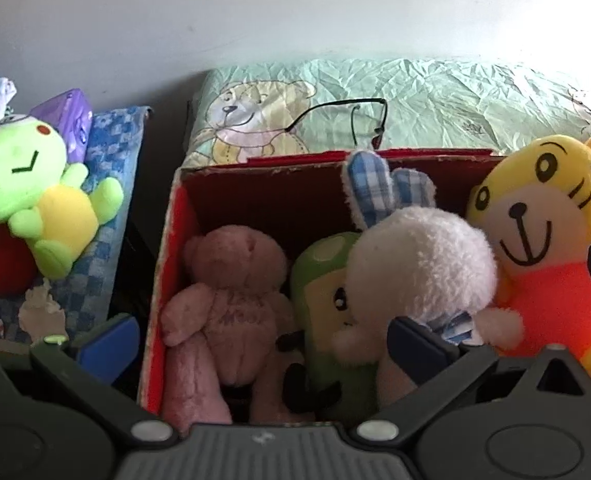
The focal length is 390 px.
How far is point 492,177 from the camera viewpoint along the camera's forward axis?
23.6cm

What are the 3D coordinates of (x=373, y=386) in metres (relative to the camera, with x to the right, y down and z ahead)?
(0.046, 0.085, 0.211)

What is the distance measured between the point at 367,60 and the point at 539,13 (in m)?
0.349

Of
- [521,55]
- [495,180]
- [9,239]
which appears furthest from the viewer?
[521,55]

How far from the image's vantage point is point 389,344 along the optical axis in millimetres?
136

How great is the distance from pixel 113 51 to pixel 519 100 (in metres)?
0.684

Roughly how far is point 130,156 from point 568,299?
515 mm

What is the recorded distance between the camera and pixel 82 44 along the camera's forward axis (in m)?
0.524

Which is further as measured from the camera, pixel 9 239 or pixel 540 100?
pixel 540 100

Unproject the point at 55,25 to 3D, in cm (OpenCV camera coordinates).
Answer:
(-40.1, -36.1, 48.2)

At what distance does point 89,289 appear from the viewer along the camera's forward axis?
37.3cm

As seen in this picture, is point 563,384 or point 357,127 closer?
point 563,384

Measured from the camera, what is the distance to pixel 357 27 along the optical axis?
1.802ft

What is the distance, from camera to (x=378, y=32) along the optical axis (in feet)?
1.823

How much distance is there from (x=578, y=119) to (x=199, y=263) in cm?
63.9

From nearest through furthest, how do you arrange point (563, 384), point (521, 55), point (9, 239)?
point (563, 384)
point (9, 239)
point (521, 55)

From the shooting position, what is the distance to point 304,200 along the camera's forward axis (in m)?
0.289

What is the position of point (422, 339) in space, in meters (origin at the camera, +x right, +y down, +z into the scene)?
(0.041, 0.032, 0.116)

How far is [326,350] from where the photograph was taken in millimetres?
222

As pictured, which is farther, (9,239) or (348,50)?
(348,50)

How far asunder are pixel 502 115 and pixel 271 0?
39.0 centimetres

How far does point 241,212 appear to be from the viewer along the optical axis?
29.4 centimetres

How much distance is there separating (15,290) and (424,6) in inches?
27.70
